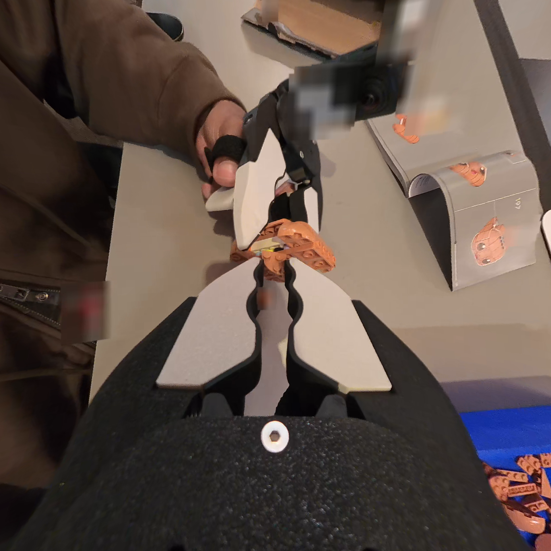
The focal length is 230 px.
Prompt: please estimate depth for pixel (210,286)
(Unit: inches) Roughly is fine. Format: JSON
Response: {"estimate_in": 4}

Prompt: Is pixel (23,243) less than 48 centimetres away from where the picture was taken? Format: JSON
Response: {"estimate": true}

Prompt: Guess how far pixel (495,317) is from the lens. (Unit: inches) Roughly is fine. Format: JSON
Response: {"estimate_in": 11}

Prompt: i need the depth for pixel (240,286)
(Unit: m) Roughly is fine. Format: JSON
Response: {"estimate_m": 0.10}

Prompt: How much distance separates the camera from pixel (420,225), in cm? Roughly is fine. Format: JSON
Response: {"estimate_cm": 30}

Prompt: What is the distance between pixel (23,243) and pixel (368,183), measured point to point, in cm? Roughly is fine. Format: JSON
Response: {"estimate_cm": 37}

